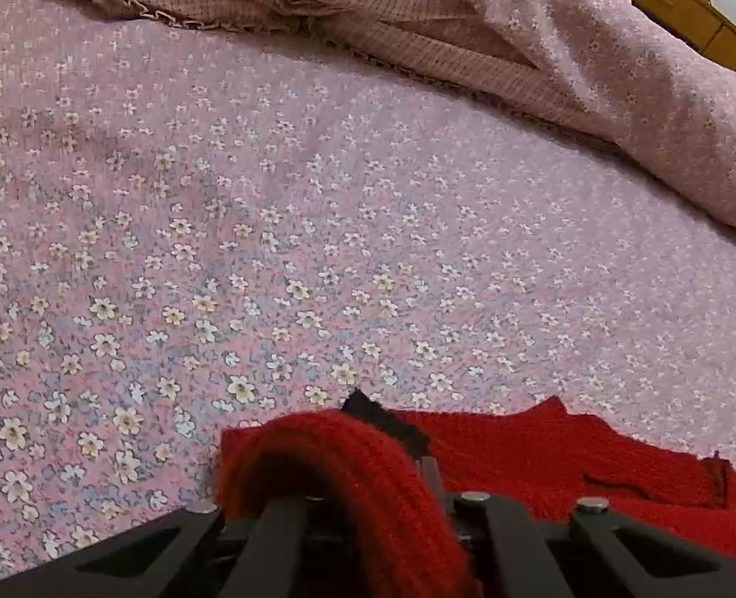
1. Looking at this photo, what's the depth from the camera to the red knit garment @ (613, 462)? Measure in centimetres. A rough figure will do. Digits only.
25
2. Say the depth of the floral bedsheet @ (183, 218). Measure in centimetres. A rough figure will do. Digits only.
27
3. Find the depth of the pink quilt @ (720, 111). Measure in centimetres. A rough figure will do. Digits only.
47
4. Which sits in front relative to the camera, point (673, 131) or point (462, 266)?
point (462, 266)
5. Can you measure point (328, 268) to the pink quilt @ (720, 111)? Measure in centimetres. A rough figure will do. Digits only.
49
